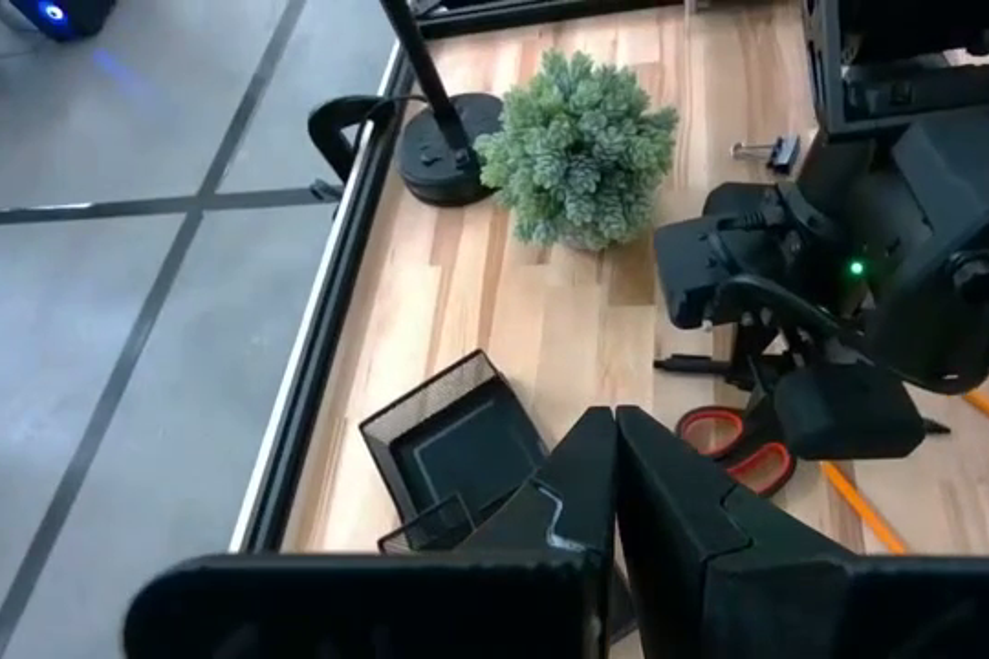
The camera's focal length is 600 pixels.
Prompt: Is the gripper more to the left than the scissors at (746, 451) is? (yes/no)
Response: Yes

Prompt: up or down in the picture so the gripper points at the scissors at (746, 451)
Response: Down

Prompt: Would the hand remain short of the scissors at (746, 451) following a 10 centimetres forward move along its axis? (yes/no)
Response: Yes

